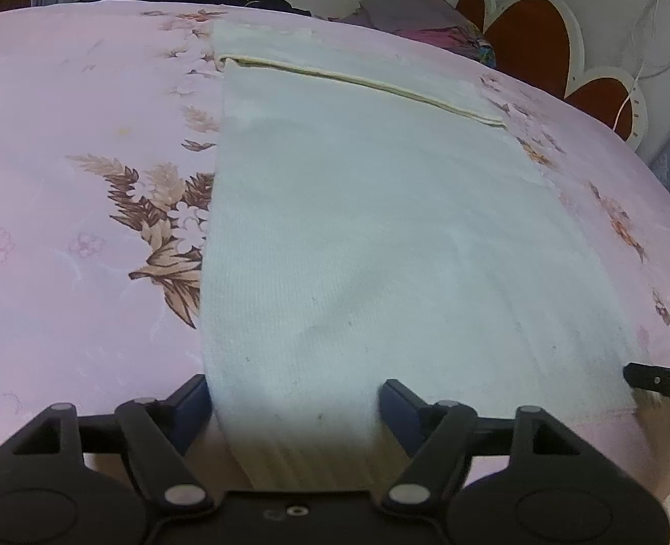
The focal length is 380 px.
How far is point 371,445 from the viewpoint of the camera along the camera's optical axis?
0.475 feet

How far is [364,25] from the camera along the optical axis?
1553 millimetres

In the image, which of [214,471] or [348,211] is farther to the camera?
[348,211]

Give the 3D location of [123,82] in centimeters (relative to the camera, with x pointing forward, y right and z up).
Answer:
(27.9, -18.8, 17.9)

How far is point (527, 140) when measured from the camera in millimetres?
504

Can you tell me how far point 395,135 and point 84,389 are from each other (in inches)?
12.25

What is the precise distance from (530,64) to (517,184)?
1481mm

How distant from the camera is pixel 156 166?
0.700ft

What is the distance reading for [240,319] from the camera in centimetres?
16.4

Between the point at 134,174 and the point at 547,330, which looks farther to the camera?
the point at 547,330

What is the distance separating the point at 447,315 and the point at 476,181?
17.5 cm

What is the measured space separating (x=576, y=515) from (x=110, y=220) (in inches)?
8.61

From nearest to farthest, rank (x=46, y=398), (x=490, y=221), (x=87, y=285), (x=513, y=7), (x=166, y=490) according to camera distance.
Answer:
1. (x=166, y=490)
2. (x=46, y=398)
3. (x=87, y=285)
4. (x=490, y=221)
5. (x=513, y=7)

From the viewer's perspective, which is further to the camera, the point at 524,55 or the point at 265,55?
the point at 524,55

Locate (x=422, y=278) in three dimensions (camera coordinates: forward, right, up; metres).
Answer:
(0.217, 0.051, -0.003)

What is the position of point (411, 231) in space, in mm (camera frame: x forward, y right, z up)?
(242, 50, 26)

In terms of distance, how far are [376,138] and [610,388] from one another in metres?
0.277

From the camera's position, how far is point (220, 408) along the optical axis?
136 millimetres

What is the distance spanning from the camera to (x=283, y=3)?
3.823 feet

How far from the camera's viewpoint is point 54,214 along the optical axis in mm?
165

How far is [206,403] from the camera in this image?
12.8 cm

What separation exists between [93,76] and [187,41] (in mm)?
144

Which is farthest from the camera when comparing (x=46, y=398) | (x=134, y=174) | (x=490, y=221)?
(x=490, y=221)
